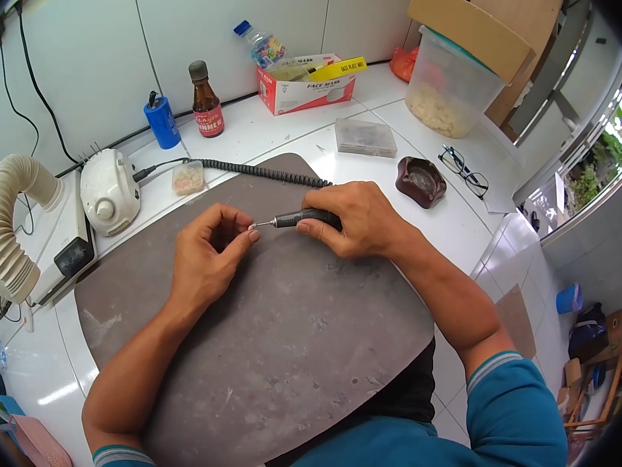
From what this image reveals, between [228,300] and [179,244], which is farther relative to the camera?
[228,300]

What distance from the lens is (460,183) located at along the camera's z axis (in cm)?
43.9

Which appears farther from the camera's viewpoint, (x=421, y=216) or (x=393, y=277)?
(x=421, y=216)

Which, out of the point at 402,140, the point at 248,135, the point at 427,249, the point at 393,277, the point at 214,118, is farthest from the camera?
the point at 402,140

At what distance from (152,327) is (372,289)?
0.291 meters

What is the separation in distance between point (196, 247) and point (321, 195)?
162mm

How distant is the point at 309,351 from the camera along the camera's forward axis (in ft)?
0.933

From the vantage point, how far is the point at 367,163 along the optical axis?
0.425m

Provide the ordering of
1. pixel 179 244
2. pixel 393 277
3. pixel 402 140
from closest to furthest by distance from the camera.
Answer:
1. pixel 179 244
2. pixel 393 277
3. pixel 402 140

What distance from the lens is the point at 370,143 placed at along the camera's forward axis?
1.393 ft

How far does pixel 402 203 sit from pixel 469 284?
0.185 m

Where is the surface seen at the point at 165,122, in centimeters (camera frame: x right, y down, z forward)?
(-26.9, -20.4, 34.9)

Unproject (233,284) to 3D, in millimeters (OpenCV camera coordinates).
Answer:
(-104, 70, 309)

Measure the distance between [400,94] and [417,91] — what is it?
0.272 feet

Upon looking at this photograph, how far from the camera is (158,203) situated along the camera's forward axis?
1.144 feet

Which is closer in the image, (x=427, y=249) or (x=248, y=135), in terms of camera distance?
(x=427, y=249)

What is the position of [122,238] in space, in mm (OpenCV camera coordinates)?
(-318, 11, 312)

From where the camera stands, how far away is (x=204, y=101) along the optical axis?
1.128 feet

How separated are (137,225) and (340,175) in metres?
0.356

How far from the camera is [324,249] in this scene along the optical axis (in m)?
0.343

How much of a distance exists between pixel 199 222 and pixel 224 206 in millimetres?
37

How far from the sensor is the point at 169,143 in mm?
387

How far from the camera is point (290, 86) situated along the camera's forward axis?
1.302 ft
